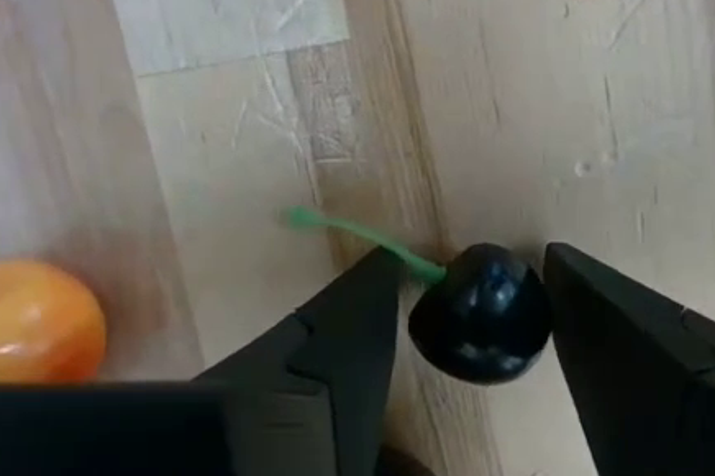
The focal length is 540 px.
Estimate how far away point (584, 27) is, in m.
0.103
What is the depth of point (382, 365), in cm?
8.7
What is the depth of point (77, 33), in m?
0.102
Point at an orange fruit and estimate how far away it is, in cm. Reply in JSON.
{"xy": [0, 320], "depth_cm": 8.8}
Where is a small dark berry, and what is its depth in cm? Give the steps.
Pixel: (481, 315)
Edges: (441, 370), (531, 268)
Span in pixels = sqrt((531 - 441)^2 + (370 - 268)^2) = 136 px
Physical span: about 2.5 cm
Depth = focal length * physical span / span in pixels = 540 * 2.5 / 136 = 9.9 cm
